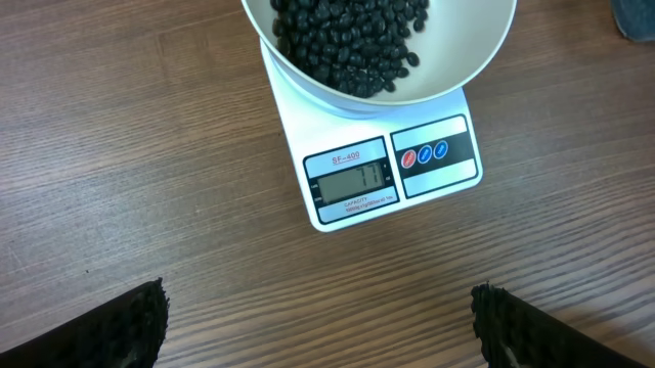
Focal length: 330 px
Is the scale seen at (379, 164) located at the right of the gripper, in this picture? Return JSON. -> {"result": true}
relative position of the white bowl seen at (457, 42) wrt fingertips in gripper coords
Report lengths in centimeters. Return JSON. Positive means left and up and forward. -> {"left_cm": -9.2, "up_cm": 6.0, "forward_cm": 18.4}
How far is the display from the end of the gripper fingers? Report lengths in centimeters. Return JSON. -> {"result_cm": 17.4}
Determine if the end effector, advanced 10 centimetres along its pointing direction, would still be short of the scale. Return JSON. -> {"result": true}
